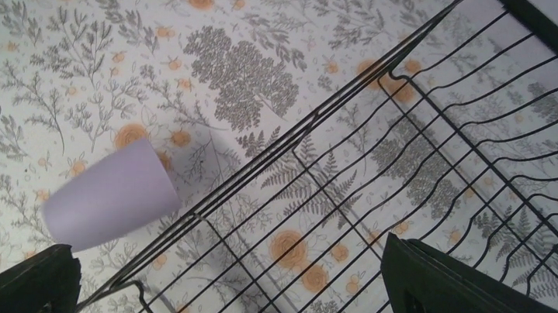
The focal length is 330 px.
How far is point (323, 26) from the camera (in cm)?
42.9
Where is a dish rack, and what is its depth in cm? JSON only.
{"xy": [452, 163], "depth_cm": 39.8}
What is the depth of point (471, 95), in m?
0.42
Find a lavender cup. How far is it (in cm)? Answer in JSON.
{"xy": [121, 195], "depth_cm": 27.5}
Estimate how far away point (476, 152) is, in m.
0.40
